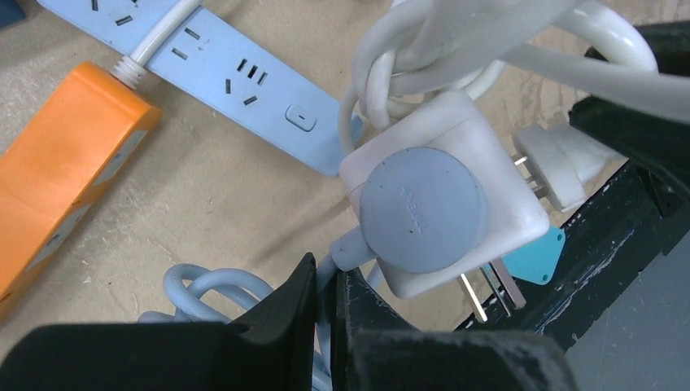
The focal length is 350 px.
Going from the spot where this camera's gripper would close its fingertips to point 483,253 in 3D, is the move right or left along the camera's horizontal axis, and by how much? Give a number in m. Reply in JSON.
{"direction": "right", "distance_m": 0.049}

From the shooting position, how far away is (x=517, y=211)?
0.338 feet

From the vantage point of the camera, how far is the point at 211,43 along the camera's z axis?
182 millimetres

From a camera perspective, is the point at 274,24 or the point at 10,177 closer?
the point at 10,177

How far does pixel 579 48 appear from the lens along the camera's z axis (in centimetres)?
30.8

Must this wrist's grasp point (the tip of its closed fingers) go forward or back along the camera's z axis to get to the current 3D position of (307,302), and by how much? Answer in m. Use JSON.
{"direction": "back", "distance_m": 0.051}

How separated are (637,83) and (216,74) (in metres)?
0.18

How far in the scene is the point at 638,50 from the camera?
0.08m

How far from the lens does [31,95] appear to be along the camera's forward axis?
18.4 centimetres

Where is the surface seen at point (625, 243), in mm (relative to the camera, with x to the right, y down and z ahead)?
(286, 46, 360)

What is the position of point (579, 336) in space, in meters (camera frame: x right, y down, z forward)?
(0.234, 0.141, 0.353)

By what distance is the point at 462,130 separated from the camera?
0.11m

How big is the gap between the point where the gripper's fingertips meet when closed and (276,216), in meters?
0.10

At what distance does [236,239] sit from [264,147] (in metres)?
0.06

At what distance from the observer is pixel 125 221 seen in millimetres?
207

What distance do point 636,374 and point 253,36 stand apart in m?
0.52

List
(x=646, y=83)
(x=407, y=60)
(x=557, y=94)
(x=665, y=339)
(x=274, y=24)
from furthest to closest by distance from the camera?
1. (x=665, y=339)
2. (x=557, y=94)
3. (x=274, y=24)
4. (x=407, y=60)
5. (x=646, y=83)

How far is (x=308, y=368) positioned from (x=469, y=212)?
60 mm

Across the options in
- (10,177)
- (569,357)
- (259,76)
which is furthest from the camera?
(569,357)

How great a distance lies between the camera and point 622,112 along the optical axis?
0.281 ft

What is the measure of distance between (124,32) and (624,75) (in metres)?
0.20

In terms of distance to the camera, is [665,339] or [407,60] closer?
[407,60]

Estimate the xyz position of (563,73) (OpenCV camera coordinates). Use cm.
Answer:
(5.2, -3.0, 8.5)

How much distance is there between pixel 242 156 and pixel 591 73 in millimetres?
191

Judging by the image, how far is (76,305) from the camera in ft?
0.67

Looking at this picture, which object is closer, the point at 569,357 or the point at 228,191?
the point at 228,191

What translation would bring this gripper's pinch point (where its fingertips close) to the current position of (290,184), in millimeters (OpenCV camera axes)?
(-32, -34, 89)
